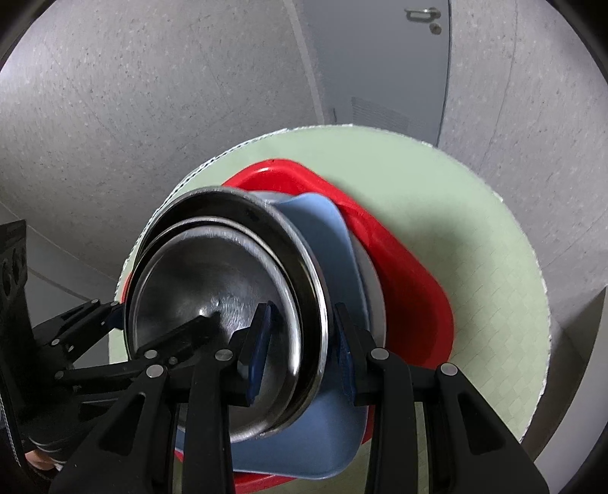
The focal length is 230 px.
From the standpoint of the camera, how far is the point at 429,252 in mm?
205

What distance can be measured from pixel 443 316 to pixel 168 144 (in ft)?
4.370

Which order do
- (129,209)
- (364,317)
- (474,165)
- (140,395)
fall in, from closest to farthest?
1. (140,395)
2. (364,317)
3. (474,165)
4. (129,209)

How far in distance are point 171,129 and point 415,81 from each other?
1.213m

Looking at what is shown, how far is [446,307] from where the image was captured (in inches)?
4.42

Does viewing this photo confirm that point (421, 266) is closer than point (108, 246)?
Yes

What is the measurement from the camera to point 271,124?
135.4 cm

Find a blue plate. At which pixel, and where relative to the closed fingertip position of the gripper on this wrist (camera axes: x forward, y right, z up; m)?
(323, 227), offset (0.015, 0.013, 0.051)

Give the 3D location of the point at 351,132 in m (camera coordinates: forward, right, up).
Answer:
(0.292, 0.070, 0.165)

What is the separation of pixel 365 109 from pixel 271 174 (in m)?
1.341

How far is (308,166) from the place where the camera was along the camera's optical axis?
0.285 metres

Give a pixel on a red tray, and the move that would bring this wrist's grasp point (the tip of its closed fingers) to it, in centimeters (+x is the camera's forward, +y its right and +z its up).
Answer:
(399, 274), offset (0.3, 5.8, 2.3)

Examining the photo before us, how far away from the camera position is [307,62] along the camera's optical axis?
1.130 metres

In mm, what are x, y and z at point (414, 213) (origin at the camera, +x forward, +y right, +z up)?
(224, 119, 39)

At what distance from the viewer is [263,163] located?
0.193m

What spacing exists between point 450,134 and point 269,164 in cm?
104.2

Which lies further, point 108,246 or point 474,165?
point 108,246

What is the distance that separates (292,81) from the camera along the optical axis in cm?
119.9

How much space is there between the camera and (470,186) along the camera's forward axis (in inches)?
8.56
